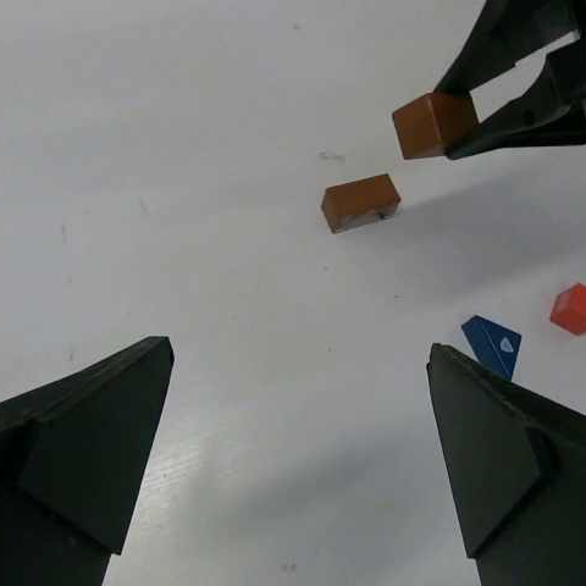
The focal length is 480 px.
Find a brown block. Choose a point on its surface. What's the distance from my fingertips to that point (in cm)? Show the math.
Where the fingertips would meet: at (296, 351), depth ≈ 14.9 cm
Brown block: at (436, 119), depth ≈ 27.3 cm
Ahead = object depth - fingertip depth = 27.3 - 14.9 = 12.4 cm
Right of the fingertips ≈ 7.5 cm
Down from the fingertips ≈ -11.9 cm
Total distance = √(ahead² + right² + down²) = √(12.4² + 7.5² + (-11.9)²) = 18.8 cm
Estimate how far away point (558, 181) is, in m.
0.482
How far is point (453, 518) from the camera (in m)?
0.346
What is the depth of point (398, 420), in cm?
36.6
